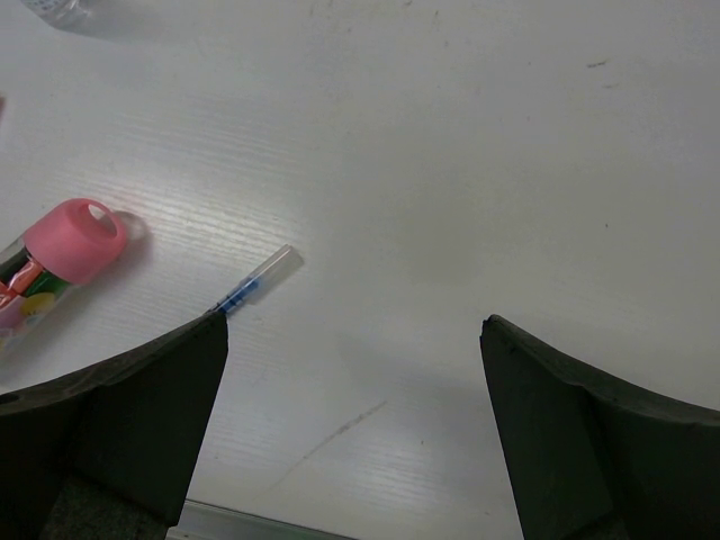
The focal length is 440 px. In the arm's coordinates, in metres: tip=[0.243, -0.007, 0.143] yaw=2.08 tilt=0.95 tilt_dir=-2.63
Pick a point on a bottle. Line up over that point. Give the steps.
Bottle: pixel (59, 255)
Going straight down, the gripper lands at: (362, 313)
Offset right in the picture: about -0.167 m
Offset up in the picture: about 0.031 m
Picture right, in the arm's axes = (cos(yaw), sin(yaw)) = (cos(2.08), sin(2.08)) = (-0.487, 0.873)
Picture up, in the arm's axes = (-sin(yaw), cos(yaw)) = (-0.873, -0.487)
Move = offset right * picture right + offset up * picture up = -0.167 * (-0.487, 0.873) + 0.031 * (-0.873, -0.487) = (0.054, -0.161) m
Target = tip + move = (0.243, -0.007) + (0.054, -0.161) = (0.297, -0.168) m
Distance to move = sqrt(0.054^2 + (-0.161)^2) = 0.170 m
Already lined up (within 0.02 m)? 0.170 >= 0.02, so no
